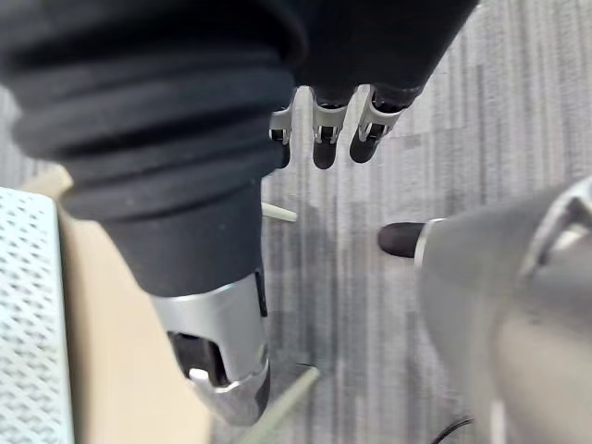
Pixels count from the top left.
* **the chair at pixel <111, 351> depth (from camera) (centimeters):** 21.6
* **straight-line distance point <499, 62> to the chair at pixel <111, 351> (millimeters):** 726
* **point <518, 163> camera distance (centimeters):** 48.8
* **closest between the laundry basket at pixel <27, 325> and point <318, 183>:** laundry basket at pixel <27, 325>
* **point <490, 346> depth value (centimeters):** 17.1
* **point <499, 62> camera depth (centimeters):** 50.8
